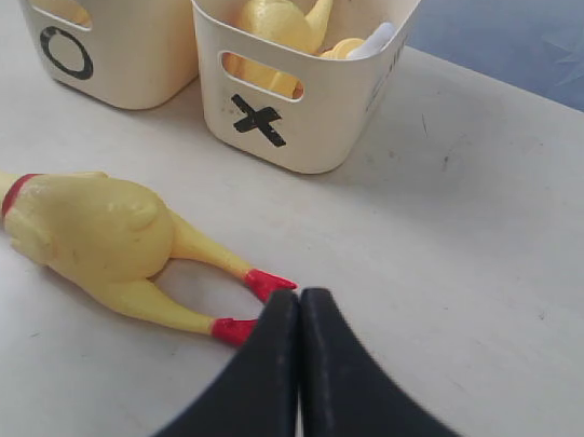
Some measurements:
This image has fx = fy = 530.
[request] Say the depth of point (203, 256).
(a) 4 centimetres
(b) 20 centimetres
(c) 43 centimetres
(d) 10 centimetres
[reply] (c)
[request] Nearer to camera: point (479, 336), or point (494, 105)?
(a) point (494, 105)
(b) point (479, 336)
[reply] (b)
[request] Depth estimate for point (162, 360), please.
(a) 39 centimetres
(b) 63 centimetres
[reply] (a)
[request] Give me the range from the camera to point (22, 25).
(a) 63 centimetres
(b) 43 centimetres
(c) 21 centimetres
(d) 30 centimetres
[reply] (a)
